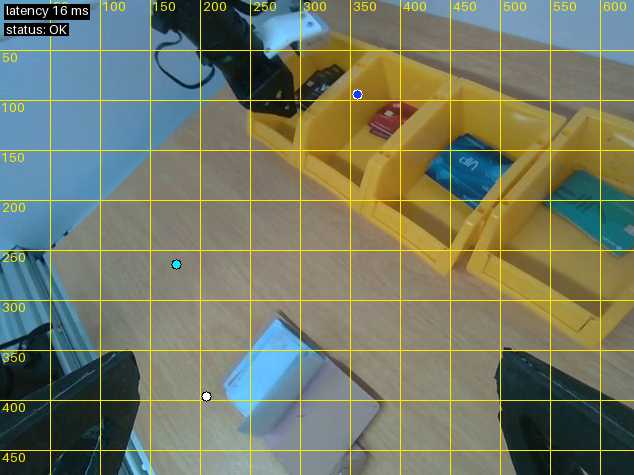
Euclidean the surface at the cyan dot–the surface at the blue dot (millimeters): 336
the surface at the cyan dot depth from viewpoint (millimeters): 544
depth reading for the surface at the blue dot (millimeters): 497
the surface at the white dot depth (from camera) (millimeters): 438
